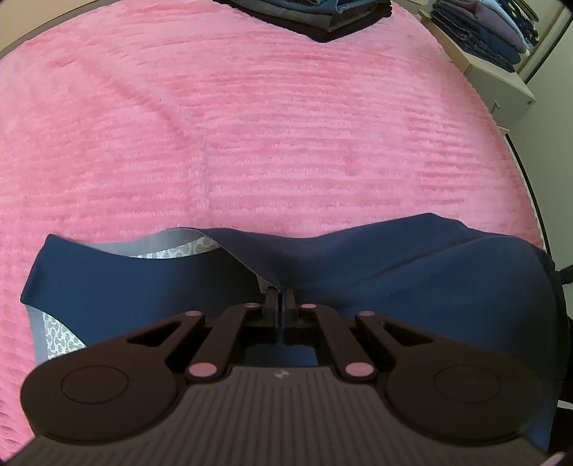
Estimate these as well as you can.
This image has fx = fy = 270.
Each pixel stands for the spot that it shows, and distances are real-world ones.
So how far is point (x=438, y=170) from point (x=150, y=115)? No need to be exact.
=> Roughly 334mm.
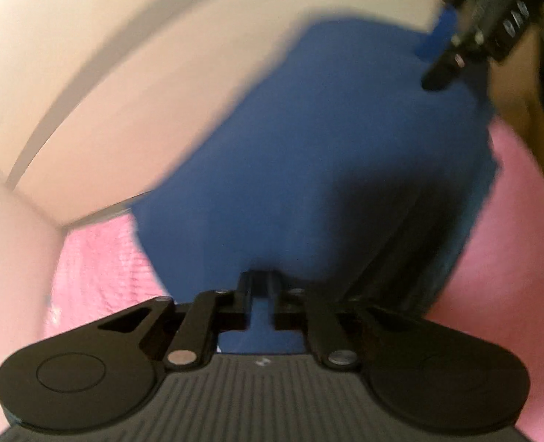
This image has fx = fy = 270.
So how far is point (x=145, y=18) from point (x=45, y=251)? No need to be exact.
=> Roughly 1030mm.
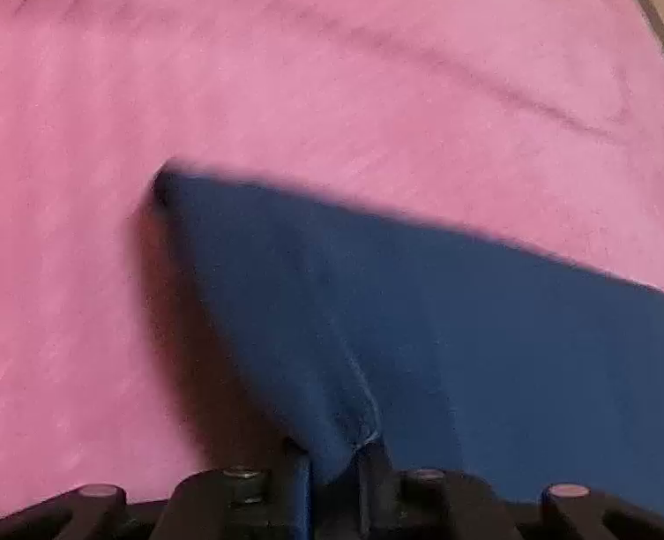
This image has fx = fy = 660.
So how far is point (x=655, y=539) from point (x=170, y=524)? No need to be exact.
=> Roughly 67mm.
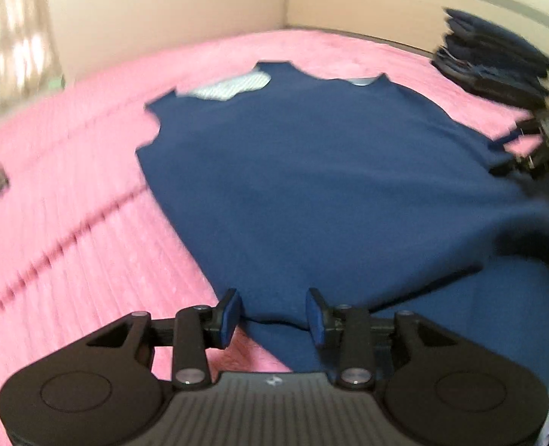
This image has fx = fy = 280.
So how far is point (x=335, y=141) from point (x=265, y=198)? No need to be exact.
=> Roughly 110mm.
